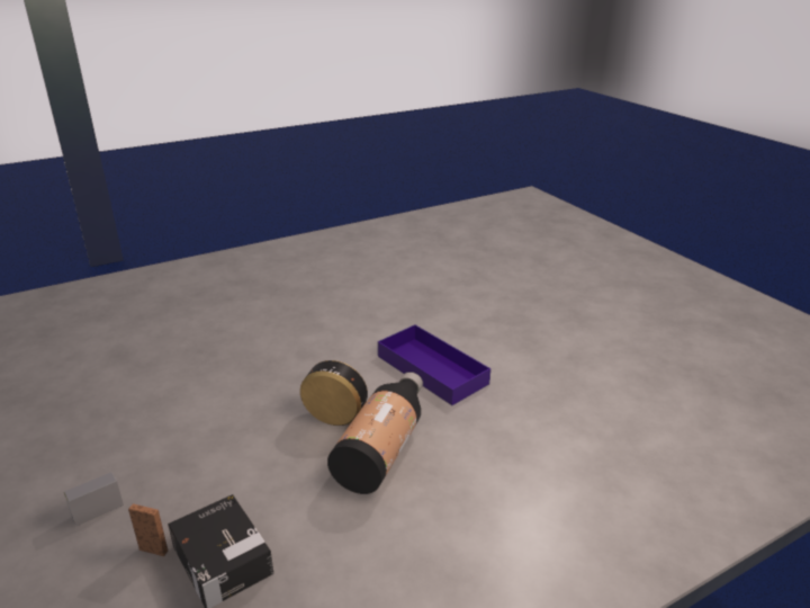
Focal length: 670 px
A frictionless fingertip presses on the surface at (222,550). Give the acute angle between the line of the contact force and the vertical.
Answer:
0°
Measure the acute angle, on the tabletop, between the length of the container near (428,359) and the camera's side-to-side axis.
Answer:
49°
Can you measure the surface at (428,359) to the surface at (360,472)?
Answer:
29.2 cm
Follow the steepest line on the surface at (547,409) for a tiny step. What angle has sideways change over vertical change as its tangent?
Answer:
90°
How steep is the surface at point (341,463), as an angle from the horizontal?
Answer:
90°
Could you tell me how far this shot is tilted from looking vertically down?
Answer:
61°
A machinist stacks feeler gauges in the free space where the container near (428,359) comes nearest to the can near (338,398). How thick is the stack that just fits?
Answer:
10.2 cm
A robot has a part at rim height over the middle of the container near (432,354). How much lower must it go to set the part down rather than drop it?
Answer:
2.6 cm
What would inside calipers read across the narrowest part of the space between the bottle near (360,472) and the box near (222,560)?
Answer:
10.8 cm
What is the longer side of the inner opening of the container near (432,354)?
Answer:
15.8 cm
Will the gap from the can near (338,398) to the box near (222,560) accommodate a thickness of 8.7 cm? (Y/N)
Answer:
Y
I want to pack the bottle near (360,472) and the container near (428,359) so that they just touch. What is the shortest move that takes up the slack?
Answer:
2.9 cm
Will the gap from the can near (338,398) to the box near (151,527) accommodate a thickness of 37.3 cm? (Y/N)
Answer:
N
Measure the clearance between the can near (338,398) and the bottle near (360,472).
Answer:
0.5 cm
